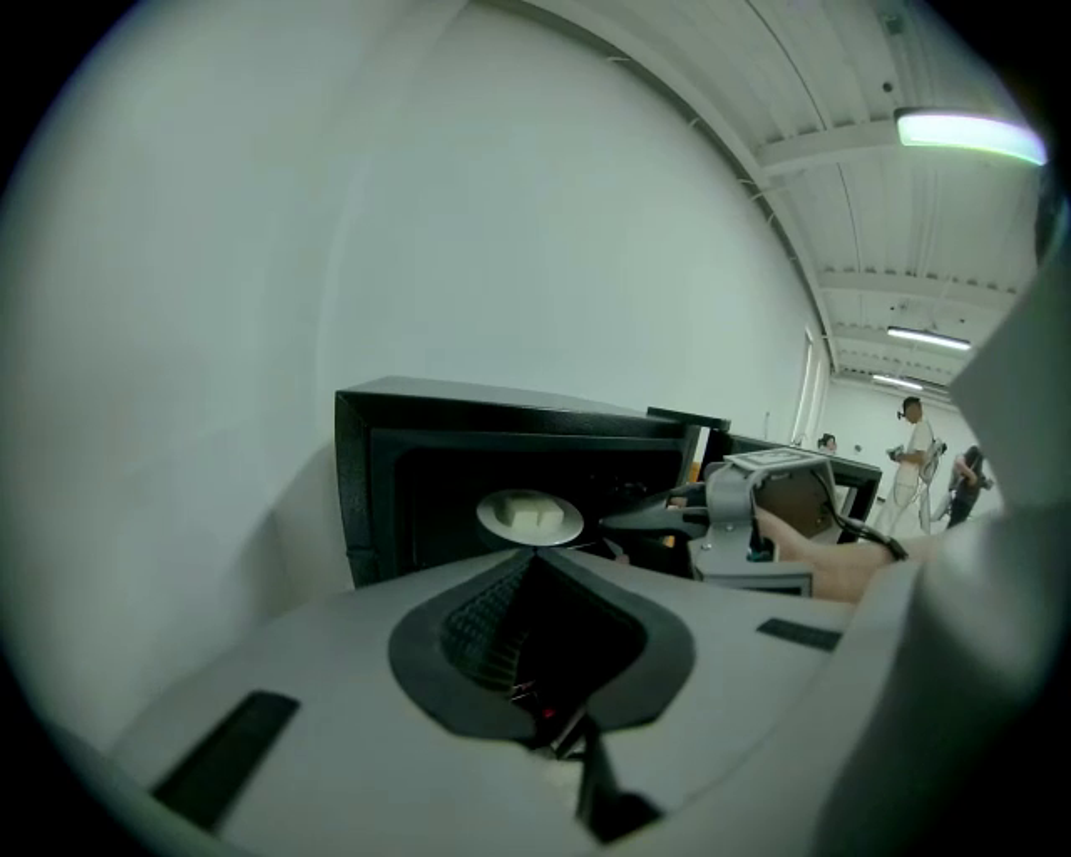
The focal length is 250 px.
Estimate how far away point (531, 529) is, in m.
0.320
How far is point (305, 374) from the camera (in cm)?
44.9
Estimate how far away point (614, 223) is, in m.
0.695
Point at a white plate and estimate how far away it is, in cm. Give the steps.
Position in the image: (496, 518)
Endpoints: (475, 510), (583, 525)
Apparent size = sqrt((583 - 475)^2 + (525 - 510)^2) = 109 px
True size: about 15.2 cm
Depth = focal length * true size / apparent size = 250 * 15.2 / 109 = 34.9 cm
